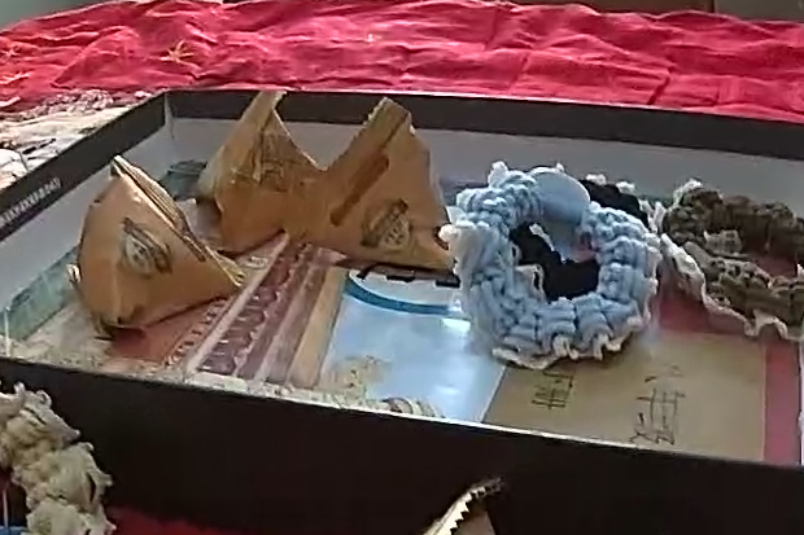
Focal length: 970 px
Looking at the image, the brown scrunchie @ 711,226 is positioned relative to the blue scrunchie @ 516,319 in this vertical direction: up.
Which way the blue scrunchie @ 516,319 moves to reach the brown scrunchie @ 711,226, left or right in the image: right.
